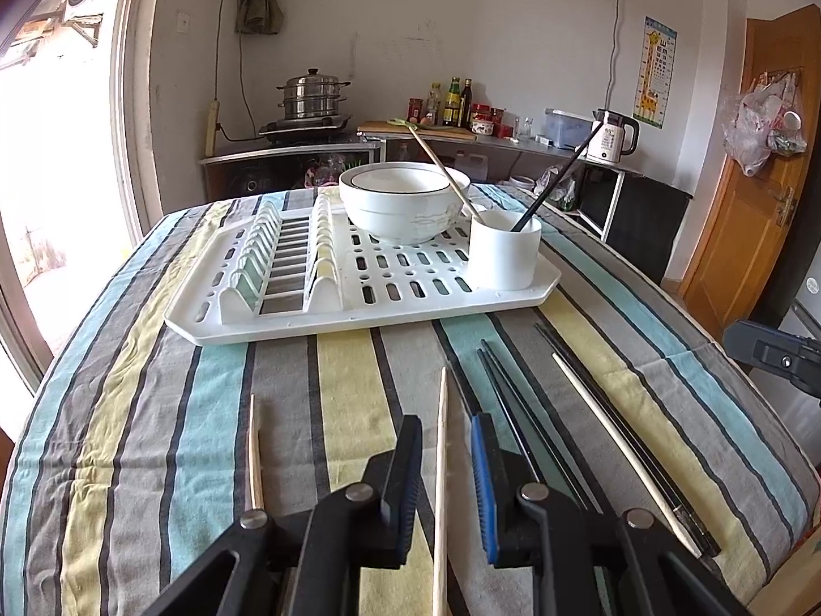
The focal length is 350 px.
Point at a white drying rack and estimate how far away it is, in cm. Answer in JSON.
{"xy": [290, 273], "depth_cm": 32.8}
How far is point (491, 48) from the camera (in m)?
1.228
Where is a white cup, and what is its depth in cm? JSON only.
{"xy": [501, 255], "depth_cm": 30.5}
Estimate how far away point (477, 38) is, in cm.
119.4
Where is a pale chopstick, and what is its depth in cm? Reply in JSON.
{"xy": [438, 603], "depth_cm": 12.7}
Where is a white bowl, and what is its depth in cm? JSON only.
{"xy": [400, 202], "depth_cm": 32.9}
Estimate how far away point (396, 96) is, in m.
1.352
